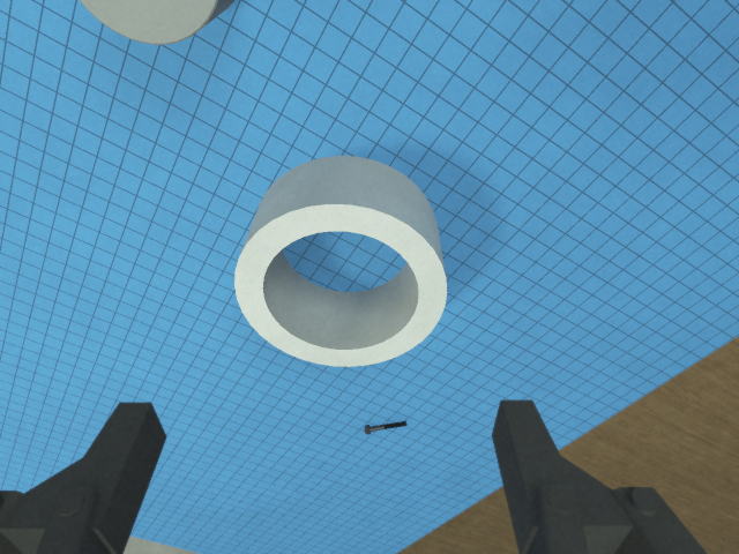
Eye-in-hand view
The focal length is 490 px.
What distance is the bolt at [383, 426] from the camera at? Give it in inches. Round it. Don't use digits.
fifteen inches
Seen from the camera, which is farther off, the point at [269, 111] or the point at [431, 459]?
the point at [431, 459]
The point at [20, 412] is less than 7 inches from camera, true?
no
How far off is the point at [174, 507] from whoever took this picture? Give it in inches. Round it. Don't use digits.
nineteen inches
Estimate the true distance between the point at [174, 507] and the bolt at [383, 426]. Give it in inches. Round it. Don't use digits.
ten inches
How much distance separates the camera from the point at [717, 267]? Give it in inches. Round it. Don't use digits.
eleven inches
